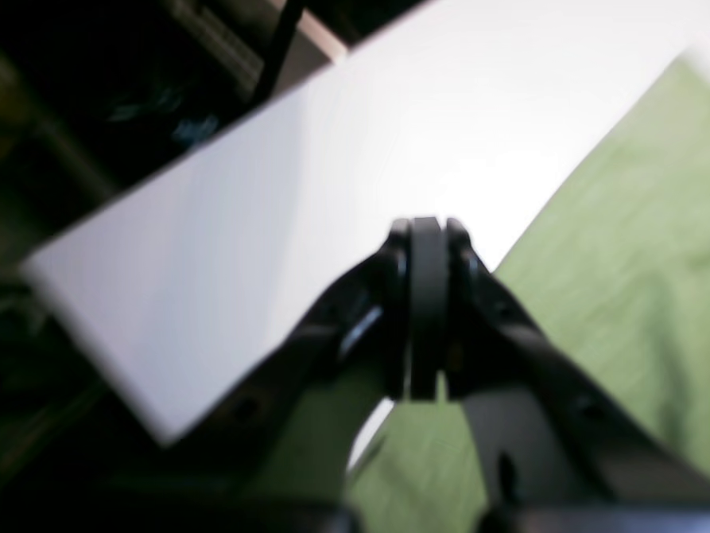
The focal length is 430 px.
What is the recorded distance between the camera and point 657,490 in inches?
1.79

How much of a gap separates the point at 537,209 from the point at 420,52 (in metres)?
0.167

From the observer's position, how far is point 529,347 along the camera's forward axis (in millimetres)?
72

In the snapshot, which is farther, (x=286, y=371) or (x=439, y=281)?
(x=439, y=281)

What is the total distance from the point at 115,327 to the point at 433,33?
1.071ft

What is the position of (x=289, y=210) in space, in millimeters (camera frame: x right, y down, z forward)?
(-43, -38, 301)

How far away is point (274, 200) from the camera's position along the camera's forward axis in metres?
0.304

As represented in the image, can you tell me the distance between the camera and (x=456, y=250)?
103 millimetres

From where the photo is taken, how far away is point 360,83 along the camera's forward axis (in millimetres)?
346

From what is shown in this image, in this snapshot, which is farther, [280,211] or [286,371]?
[280,211]

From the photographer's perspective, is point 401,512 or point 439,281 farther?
point 401,512

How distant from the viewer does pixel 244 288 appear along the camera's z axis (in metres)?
0.279

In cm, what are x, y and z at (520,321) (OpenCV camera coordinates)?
(3.2, 1.1, 8.0)

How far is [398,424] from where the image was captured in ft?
0.809

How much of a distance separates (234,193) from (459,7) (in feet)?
0.865

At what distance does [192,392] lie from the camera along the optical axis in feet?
0.830

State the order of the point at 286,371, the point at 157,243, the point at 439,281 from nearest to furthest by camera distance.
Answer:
the point at 286,371 → the point at 439,281 → the point at 157,243

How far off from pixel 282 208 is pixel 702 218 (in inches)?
12.69

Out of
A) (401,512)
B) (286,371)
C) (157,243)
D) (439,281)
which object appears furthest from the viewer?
(157,243)

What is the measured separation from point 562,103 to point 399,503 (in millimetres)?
327

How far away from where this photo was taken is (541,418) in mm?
61

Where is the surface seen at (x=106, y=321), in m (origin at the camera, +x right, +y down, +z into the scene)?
(-0.140, 0.032, 0.269)

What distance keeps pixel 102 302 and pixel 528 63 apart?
14.43 inches
